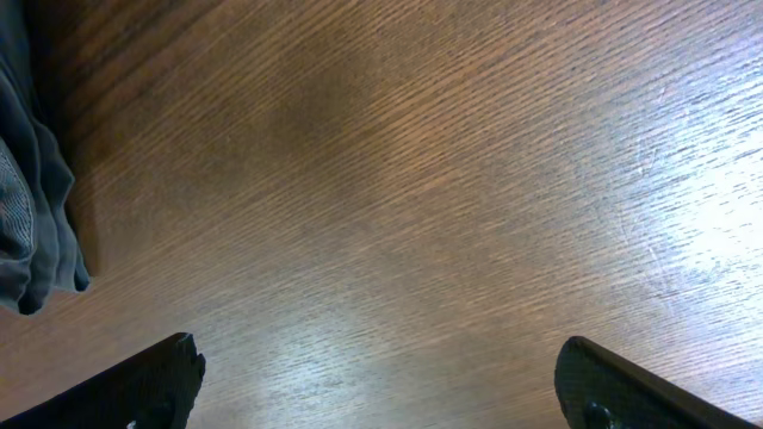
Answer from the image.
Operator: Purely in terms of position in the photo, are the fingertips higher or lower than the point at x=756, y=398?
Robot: higher
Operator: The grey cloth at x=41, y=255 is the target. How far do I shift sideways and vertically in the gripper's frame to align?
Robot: 7.6 inches left, 1.6 inches down
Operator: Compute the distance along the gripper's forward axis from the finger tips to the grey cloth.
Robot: 4.5 inches
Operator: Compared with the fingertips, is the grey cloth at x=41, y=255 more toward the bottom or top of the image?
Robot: top
